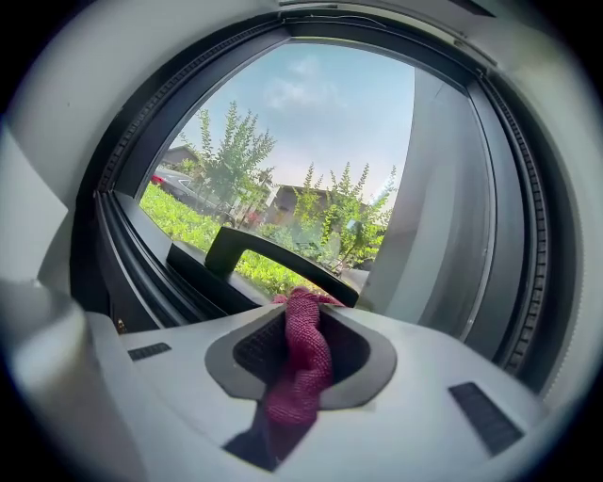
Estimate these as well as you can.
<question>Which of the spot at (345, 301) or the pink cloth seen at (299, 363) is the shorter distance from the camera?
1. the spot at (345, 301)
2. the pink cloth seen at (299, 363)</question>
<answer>2. the pink cloth seen at (299, 363)</answer>
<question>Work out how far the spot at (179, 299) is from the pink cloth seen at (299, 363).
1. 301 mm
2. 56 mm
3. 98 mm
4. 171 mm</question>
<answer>3. 98 mm</answer>
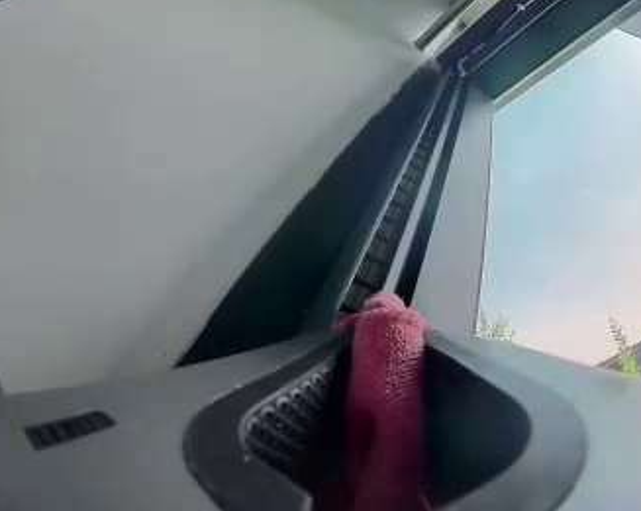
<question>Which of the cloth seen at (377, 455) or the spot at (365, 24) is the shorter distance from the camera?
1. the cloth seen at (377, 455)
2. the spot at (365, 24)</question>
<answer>1. the cloth seen at (377, 455)</answer>
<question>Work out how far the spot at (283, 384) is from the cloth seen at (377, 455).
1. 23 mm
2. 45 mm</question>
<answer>2. 45 mm</answer>
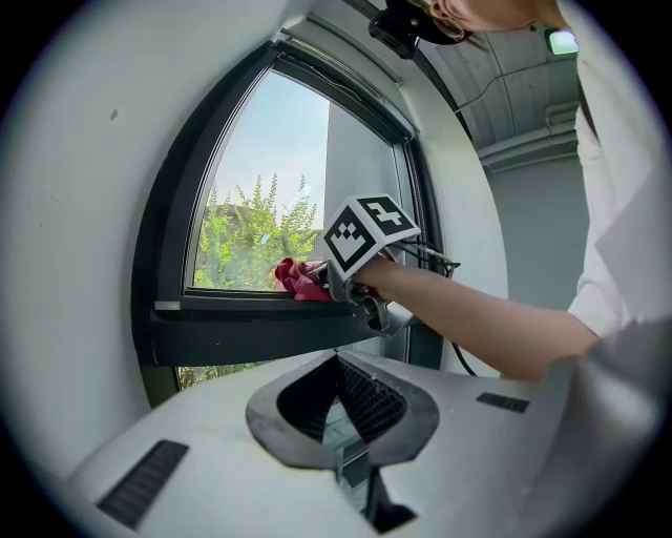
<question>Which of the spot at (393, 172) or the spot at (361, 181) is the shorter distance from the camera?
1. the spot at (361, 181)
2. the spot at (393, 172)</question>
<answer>1. the spot at (361, 181)</answer>
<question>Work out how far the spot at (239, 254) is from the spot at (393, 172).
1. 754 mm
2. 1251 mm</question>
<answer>1. 754 mm</answer>
